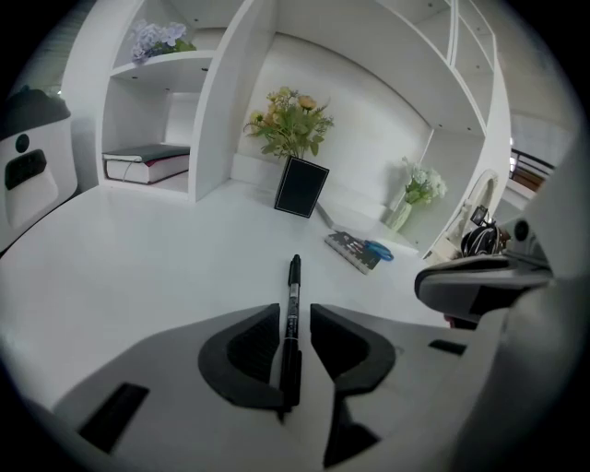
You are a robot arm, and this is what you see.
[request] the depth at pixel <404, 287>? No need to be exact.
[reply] 21 centimetres
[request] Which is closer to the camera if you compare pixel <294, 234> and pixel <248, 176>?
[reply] Pixel <294, 234>
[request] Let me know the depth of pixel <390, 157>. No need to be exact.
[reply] 43 centimetres
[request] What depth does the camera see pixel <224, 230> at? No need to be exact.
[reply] 19 centimetres
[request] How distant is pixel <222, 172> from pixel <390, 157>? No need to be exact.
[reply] 58 centimetres
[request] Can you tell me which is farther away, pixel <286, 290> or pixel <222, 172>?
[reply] Pixel <222, 172>
